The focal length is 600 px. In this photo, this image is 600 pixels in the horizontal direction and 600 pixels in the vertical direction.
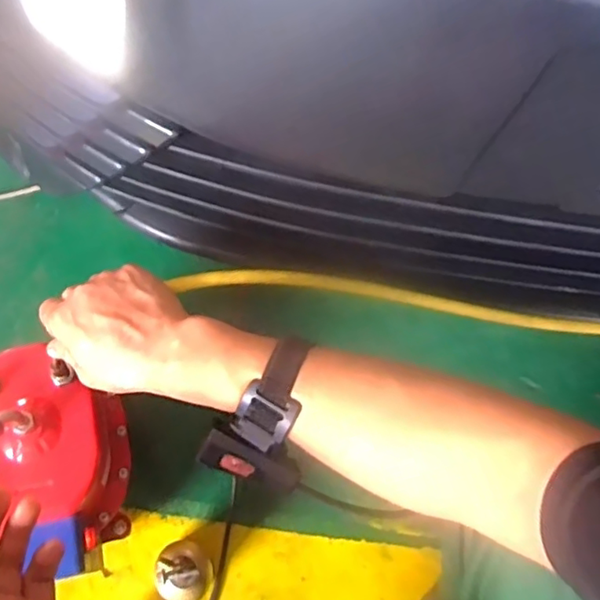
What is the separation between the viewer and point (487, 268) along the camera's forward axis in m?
0.59

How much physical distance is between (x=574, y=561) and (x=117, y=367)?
277 mm

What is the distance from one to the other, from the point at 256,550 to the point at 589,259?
1.512ft

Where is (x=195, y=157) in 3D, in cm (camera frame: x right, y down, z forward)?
(-9.3, -11.9, 48.6)

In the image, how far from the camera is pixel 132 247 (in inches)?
31.31

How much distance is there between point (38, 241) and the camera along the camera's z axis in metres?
0.77

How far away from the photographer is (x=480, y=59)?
1.138 feet

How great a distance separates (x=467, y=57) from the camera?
0.35 metres

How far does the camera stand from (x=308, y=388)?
0.39 meters

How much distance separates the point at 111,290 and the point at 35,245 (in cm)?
42.4

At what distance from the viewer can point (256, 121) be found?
0.42m

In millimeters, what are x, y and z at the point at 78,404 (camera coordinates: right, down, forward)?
(-210, 96, 531)

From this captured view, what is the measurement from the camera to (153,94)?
425 mm

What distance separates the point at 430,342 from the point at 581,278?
272 millimetres

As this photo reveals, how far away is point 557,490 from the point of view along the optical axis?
12.92 inches

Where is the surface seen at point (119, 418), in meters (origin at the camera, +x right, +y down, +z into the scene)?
(-0.195, 0.123, 0.607)

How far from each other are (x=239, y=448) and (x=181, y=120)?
242 millimetres
